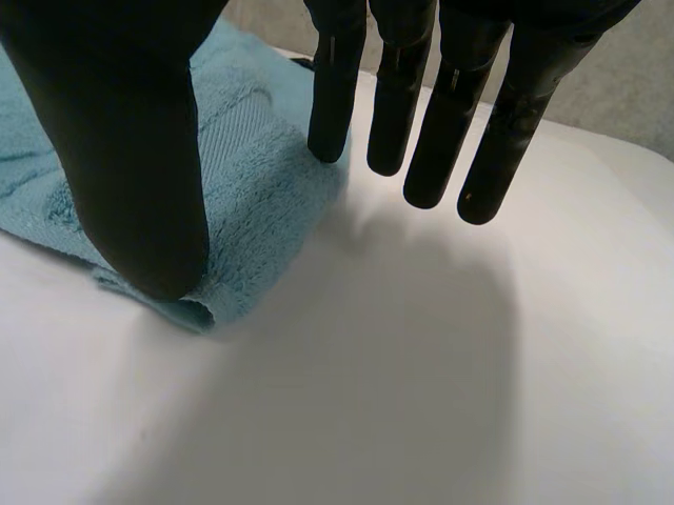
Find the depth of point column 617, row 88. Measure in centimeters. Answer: 56.4 centimeters from the camera.
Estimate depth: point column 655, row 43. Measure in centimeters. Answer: 53.2 centimeters.
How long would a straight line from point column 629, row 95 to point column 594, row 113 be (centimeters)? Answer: Around 4.4 centimeters, point to point.
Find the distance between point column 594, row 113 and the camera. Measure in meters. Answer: It's 0.585 meters away.
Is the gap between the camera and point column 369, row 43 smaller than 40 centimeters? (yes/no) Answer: No
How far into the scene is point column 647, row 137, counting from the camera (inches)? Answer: It's roughly 22.8 inches from the lens.
